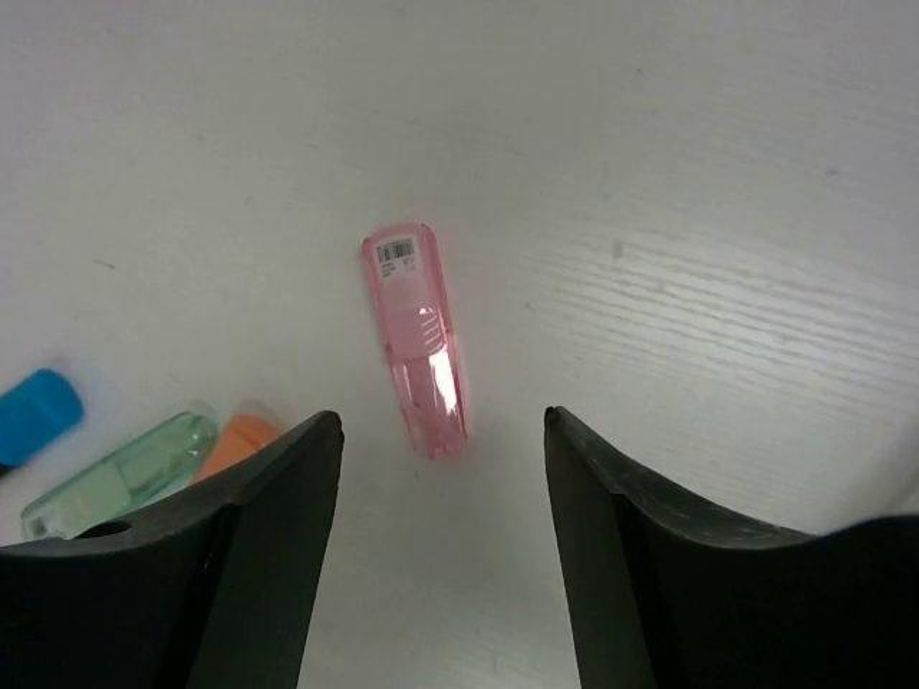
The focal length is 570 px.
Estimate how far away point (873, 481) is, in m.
0.189
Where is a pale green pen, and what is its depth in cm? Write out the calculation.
Location: (161, 460)
Opposite edges: (26, 538), (217, 428)
Size in pixels = sqrt((217 - 26)^2 + (538 - 428)^2) = 220 px
Actual size: about 8.4 cm
Distance from the camera = focal length * actual size / size in pixels = 570 * 8.4 / 220 = 21.8 cm
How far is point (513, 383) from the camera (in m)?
0.206
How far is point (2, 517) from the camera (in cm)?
22.9
